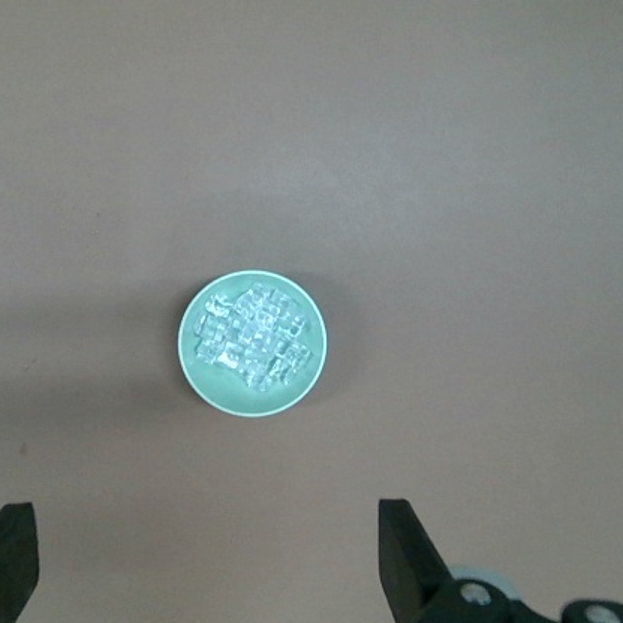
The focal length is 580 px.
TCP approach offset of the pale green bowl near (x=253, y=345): 38.8 centimetres
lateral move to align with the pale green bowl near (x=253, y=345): right by 2.2 centimetres
